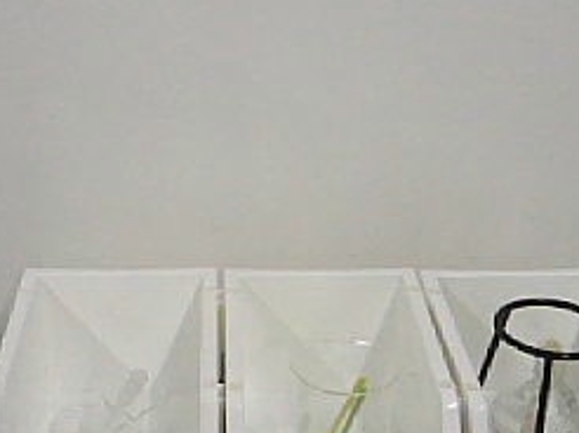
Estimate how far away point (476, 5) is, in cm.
90.1
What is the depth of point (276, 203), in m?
0.968
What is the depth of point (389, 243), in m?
0.984
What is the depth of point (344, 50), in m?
0.913
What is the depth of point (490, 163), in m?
0.953
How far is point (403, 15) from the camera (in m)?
0.903
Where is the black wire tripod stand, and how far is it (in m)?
(502, 340), 0.925 m
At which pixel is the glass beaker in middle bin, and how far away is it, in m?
(333, 391), 0.938 m
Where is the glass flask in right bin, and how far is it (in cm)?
(566, 415), 84.8 cm
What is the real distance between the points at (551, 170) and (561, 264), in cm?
8.6
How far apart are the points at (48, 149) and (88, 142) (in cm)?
3.4
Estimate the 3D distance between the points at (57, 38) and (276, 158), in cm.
20.0
